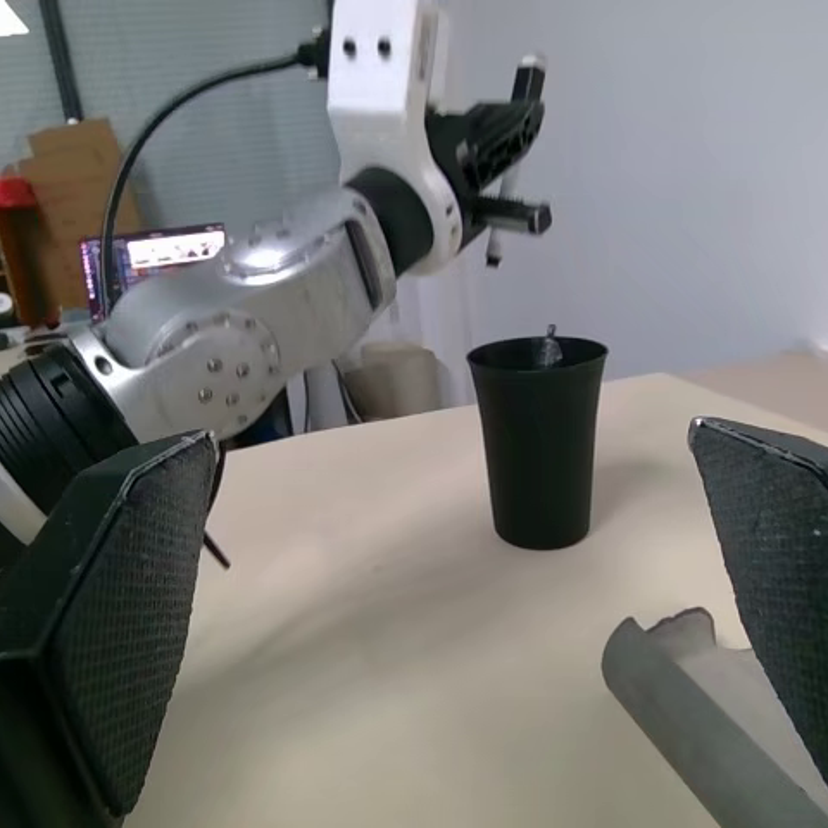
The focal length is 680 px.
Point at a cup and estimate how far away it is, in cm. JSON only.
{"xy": [540, 442], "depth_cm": 38.9}
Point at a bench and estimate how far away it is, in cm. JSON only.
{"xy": [395, 656], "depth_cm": 33.0}
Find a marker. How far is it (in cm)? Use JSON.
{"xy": [526, 90], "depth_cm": 34.0}
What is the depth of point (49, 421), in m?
0.231
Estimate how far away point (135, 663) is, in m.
0.071
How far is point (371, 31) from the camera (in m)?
0.264
